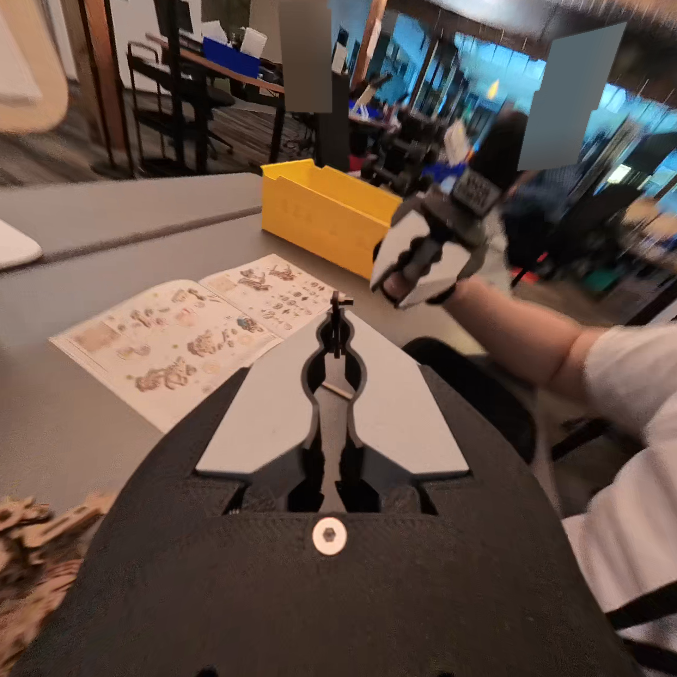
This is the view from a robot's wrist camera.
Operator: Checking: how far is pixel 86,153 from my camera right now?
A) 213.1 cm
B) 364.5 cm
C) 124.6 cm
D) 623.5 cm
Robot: A)
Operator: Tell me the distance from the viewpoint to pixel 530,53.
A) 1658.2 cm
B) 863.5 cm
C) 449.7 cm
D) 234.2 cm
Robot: C)
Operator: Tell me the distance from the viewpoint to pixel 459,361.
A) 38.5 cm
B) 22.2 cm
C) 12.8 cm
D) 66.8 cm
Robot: A)
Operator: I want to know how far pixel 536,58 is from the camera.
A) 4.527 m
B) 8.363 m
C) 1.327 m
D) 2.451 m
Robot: A)
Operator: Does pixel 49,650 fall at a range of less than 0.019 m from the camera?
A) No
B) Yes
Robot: A)
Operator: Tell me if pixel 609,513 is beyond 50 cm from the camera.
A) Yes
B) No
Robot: B)
